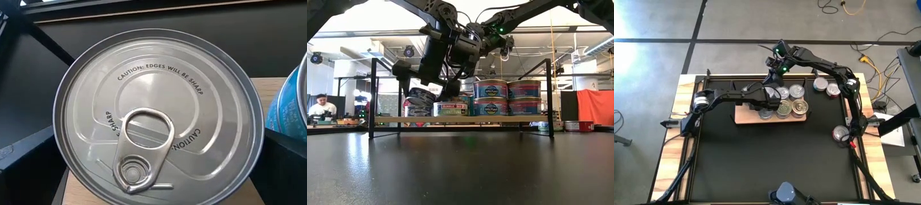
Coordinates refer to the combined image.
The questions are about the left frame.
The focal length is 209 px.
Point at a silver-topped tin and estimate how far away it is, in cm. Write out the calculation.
Position in the image: (159, 108)
Edges: (52, 116), (262, 116)
Apparent size = 262 - 52 = 210 px
Actual size ≈ 8.5 cm
Distance = focal length * actual size / apparent size = 209 * 8.5 / 210 = 8.5 cm
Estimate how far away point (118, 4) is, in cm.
28.1
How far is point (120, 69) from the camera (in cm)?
9.6
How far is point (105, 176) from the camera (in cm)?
7.7
